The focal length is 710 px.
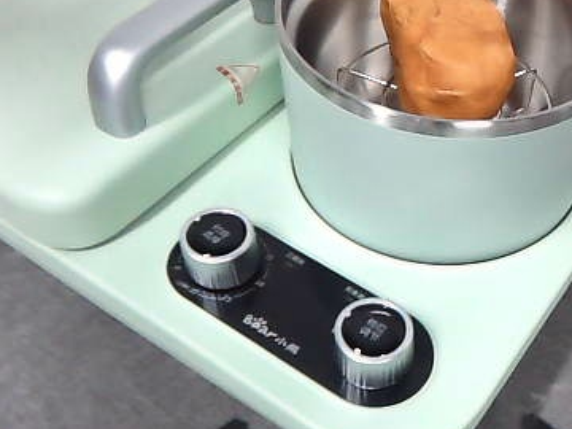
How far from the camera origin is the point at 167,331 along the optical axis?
323 mm

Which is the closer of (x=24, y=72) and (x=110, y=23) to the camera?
(x=24, y=72)

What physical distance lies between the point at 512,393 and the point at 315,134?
6.37 inches

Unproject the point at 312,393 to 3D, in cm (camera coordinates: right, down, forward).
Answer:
(1.0, 7.4, 29.2)

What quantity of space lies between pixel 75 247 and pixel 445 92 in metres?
0.184

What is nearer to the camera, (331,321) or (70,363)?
(331,321)

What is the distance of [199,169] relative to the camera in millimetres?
381

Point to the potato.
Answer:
(445, 37)

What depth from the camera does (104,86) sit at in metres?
0.337

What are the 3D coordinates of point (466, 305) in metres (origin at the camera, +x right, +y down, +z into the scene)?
(0.081, 0.041, 0.315)

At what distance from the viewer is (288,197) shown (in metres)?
0.368

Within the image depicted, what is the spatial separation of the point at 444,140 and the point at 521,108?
121mm

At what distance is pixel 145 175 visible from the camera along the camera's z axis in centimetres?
35.2

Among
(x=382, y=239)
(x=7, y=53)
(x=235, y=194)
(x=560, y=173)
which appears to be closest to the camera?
(x=560, y=173)

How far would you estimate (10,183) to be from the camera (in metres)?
0.341

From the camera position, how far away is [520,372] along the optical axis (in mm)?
351

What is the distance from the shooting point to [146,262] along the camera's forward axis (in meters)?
0.344

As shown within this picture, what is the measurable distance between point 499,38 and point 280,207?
0.132 m
